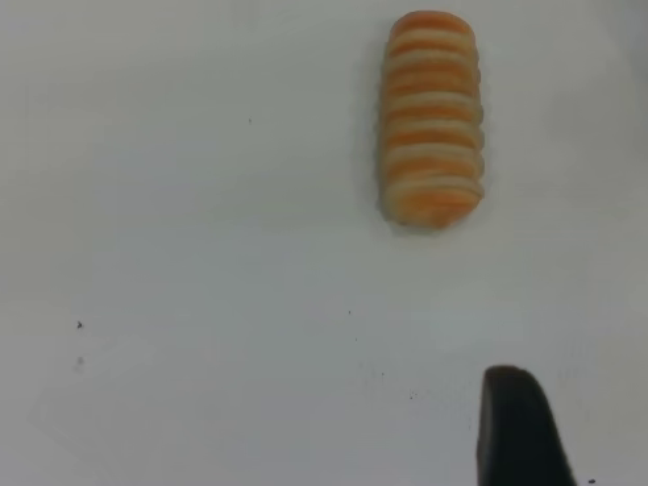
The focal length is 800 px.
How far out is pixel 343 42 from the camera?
0.55m

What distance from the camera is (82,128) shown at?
521 mm

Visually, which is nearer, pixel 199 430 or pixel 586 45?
pixel 199 430

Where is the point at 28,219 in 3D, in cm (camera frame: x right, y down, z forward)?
(-17.7, -1.4, 49.6)

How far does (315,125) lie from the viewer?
1.731 feet

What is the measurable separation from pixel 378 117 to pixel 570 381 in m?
0.21

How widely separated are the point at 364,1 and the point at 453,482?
12.92 inches

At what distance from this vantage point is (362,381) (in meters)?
0.47

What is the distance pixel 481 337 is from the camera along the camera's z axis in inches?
18.77

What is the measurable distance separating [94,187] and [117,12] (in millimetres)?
132

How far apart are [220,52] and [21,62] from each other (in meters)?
0.13

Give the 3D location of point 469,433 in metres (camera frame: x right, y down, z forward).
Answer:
(0.082, 0.108, 0.455)

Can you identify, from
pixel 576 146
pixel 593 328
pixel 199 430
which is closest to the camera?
pixel 199 430

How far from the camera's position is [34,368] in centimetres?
46.2

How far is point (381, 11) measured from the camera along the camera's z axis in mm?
564

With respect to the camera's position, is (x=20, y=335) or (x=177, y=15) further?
(x=177, y=15)

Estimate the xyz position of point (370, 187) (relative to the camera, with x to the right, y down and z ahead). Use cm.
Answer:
(3.0, -3.5, 51.2)

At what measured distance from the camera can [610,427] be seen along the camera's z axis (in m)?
0.46

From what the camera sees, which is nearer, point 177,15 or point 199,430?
point 199,430

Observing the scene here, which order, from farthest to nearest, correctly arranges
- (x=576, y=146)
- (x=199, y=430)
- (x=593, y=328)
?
(x=576, y=146) > (x=593, y=328) > (x=199, y=430)

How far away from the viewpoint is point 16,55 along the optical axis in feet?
1.77

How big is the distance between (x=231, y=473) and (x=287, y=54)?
0.28 meters

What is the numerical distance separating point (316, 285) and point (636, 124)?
0.24m
